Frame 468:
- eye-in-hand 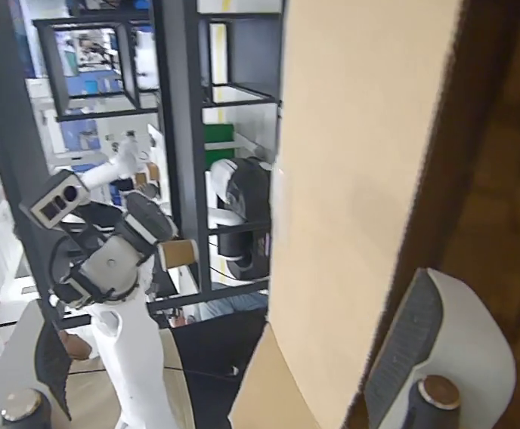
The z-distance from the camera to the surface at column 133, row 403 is 50.6 cm.
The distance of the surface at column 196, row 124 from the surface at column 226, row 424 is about 80.6 cm.
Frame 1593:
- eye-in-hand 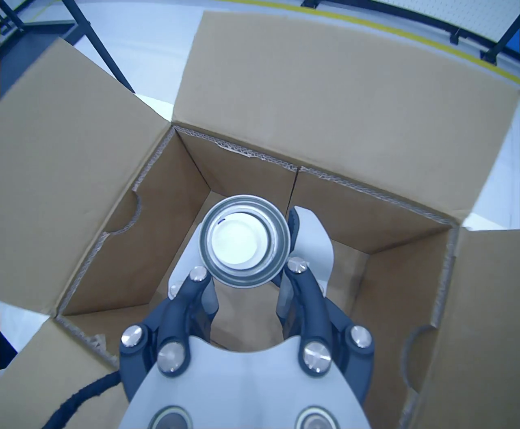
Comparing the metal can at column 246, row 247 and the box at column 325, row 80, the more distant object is the box.
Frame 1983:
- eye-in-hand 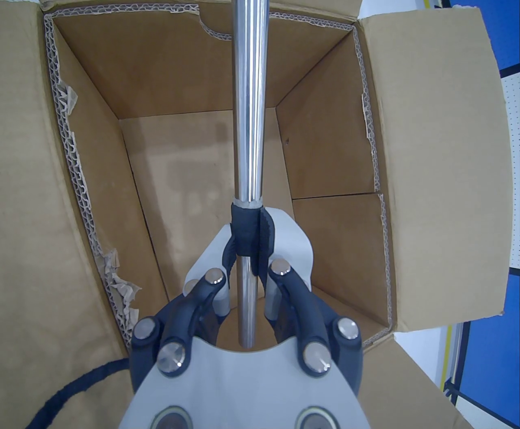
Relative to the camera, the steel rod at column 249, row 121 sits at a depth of 8.9 cm.
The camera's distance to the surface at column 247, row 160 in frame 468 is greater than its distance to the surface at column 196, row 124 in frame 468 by 117.4 cm.
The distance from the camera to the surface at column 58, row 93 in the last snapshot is 10.0 cm.
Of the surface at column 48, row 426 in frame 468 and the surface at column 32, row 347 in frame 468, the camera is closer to the surface at column 48, row 426 in frame 468.
